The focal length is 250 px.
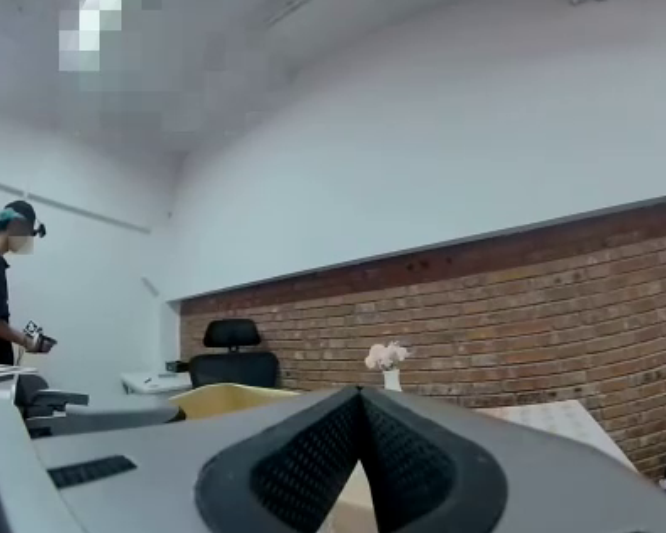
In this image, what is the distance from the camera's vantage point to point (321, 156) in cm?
151.3

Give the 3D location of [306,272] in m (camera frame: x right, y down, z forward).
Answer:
(-0.155, 0.034, 1.463)

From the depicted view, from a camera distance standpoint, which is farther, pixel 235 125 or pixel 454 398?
pixel 235 125

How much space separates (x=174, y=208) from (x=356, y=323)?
100.92 inches

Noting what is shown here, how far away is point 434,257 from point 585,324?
2.452 feet

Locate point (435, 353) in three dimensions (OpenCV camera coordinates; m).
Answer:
(0.472, 0.408, 1.094)

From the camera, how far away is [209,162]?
2387 millimetres

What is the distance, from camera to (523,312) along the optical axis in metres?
0.91

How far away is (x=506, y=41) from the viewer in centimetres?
94.4

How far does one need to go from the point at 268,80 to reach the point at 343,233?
1770 mm

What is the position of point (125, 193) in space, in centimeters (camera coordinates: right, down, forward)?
(-227.4, -77.7, 235.2)

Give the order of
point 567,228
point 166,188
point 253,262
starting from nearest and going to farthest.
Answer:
point 567,228
point 253,262
point 166,188

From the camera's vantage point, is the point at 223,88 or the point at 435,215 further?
the point at 223,88

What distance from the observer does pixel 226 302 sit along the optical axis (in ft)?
6.71

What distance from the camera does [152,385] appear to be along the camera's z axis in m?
1.58

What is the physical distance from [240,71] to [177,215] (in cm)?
160.5

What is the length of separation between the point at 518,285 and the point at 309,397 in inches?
45.89

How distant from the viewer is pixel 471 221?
97.0 cm

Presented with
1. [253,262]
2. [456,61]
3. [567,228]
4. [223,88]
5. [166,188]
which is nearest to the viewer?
[567,228]

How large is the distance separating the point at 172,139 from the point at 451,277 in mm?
3270

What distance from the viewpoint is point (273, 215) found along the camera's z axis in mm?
1658

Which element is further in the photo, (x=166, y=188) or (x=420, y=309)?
(x=166, y=188)

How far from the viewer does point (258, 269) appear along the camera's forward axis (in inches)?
64.85
